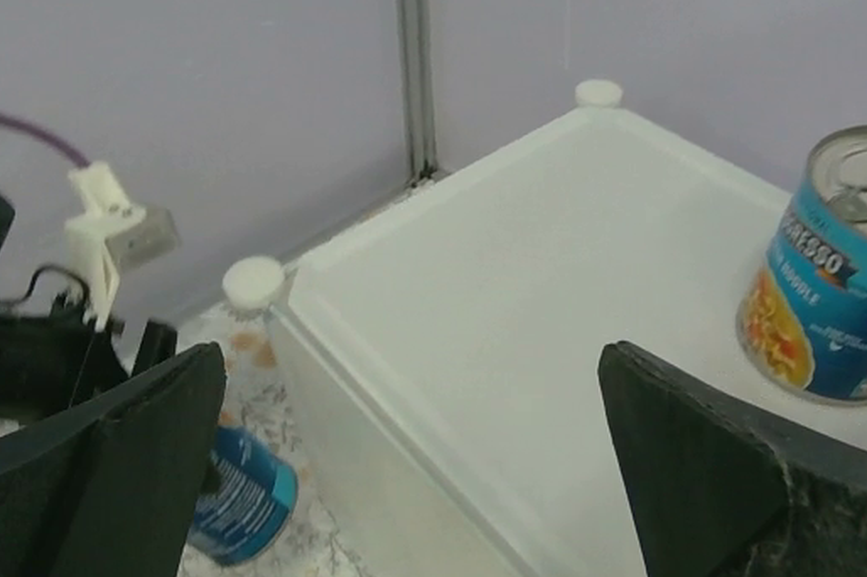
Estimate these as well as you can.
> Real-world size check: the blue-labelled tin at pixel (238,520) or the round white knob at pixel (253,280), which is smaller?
The round white knob.
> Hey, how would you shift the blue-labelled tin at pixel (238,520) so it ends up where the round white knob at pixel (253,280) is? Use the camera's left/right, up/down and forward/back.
2.4 cm to the right; 15.9 cm up; 5.3 cm back.
